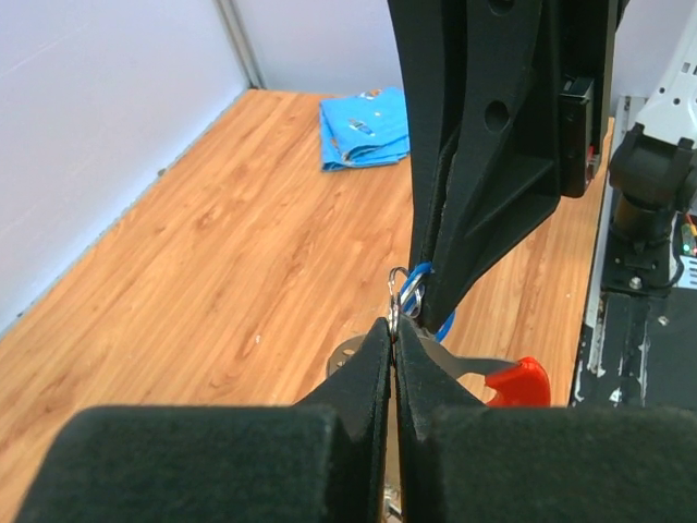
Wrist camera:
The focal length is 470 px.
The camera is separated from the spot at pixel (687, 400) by 41.1 centimetres.
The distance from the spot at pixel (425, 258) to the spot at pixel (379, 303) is 40.6 centimetres.
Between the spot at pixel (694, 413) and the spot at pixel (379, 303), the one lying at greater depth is the spot at pixel (379, 303).
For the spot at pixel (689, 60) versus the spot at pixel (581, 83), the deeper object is the spot at pixel (689, 60).
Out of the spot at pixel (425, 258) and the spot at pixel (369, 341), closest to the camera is the spot at pixel (369, 341).
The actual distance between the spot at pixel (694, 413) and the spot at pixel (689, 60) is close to 32.6 centimetres.
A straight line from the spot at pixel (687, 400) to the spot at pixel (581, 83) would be 40.2 centimetres long.
